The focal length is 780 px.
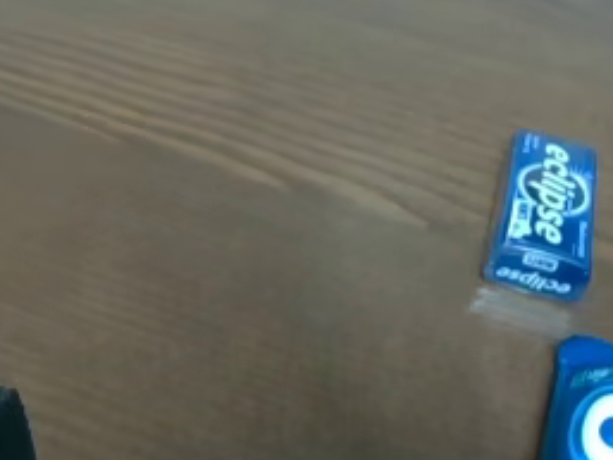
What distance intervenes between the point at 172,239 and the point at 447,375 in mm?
117

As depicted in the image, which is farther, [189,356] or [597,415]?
[189,356]

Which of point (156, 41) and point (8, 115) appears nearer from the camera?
point (8, 115)

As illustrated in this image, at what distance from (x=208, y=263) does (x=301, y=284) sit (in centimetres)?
3.6

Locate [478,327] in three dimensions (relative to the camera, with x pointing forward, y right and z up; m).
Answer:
(0.292, 0.065, -0.037)

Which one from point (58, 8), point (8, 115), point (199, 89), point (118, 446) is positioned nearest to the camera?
point (118, 446)

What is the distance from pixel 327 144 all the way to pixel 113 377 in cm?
14.4

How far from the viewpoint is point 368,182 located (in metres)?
0.340

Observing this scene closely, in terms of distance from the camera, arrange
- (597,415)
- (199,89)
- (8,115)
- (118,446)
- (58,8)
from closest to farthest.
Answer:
(597,415) → (118,446) → (8,115) → (199,89) → (58,8)

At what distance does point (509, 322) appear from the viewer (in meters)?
0.294

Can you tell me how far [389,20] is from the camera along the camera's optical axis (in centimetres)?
43.4

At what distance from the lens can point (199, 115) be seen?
1.182 feet

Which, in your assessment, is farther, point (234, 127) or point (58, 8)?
point (58, 8)

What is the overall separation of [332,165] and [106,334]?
12.3cm

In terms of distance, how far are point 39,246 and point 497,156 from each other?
0.203 meters

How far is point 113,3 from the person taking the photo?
41.8 centimetres

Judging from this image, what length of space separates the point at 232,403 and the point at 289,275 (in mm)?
58

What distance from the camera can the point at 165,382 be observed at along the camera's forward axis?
0.267 metres

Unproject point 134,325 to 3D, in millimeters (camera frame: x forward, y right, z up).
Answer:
(281, -59, -33)

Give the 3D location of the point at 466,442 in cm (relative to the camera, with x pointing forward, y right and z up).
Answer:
(25.9, 5.3, -7.0)

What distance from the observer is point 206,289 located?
0.293 m

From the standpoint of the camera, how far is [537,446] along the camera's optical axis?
26.0 cm

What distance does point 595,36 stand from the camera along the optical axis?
17.48 inches
